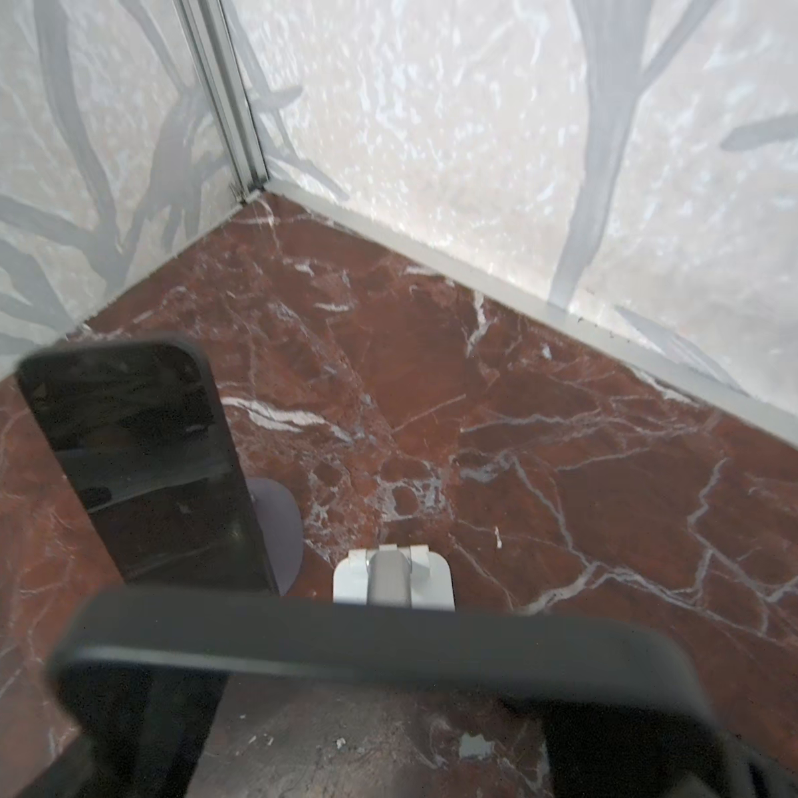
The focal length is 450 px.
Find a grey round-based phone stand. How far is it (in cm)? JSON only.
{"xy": [278, 517], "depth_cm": 29.0}
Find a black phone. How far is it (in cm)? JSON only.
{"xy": [124, 400], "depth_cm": 16.7}
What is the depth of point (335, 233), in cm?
44.6
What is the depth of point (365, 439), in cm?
31.5
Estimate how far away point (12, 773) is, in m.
0.234
